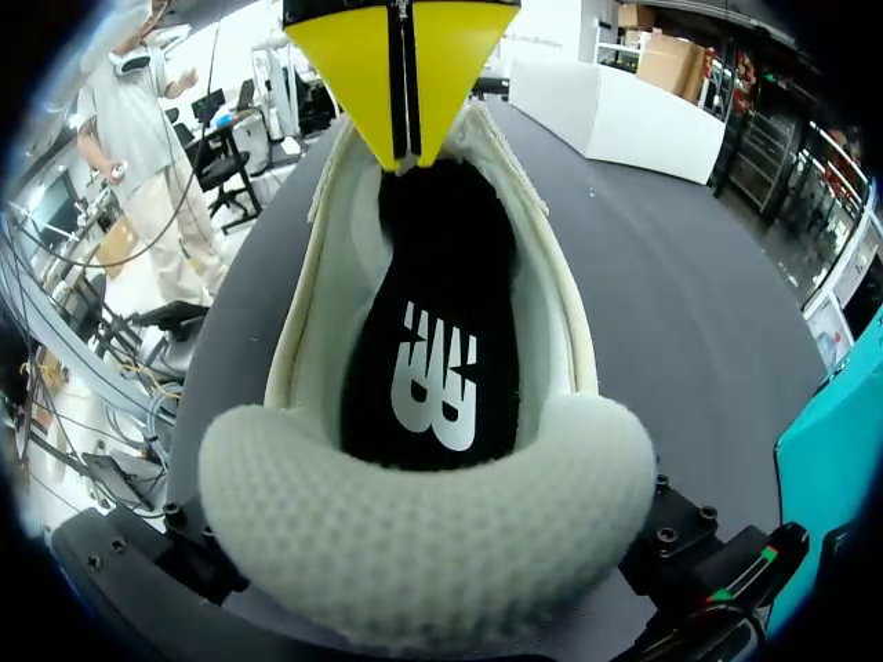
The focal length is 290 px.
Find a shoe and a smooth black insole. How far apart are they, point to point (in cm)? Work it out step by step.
Shoe: pixel (443, 331), depth ≈ 11.2 cm
Smooth black insole: pixel (431, 389), depth ≈ 9.8 cm
Offset across the image ≈ 2.0 cm
Depth offset = 11.2 − 9.8 = 1.4 cm
Distance = √(offset across the image² + depth offset²) = √(2.0² + 1.4²) = 2.4 cm
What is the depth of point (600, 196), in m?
0.256
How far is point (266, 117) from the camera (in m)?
1.323
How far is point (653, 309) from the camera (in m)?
0.165
